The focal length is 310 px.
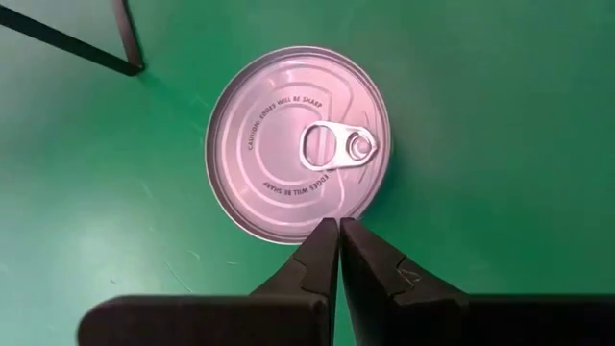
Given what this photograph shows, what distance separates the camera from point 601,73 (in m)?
0.128

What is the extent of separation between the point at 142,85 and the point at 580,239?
253 mm

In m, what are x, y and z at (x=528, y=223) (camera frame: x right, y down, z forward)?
(0.094, 0.021, 0.133)

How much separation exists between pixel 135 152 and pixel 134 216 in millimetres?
43

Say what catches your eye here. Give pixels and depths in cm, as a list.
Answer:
- silver tin (300, 144): 12.3 cm

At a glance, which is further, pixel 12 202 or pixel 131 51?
pixel 12 202

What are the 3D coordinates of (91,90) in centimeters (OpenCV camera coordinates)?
(-15.7, -6.1, 22.2)

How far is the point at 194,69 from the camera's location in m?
0.194

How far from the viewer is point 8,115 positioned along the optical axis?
0.251m

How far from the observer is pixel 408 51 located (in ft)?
0.503

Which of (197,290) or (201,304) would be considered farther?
(197,290)

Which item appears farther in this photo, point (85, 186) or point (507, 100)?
point (85, 186)

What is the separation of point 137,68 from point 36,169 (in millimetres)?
119

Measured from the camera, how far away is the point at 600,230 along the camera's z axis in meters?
0.125

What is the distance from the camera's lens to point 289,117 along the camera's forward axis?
12.6cm

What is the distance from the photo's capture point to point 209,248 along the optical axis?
0.601 feet

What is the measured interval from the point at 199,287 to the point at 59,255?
123 mm

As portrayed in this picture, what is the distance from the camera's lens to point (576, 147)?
12.9 centimetres
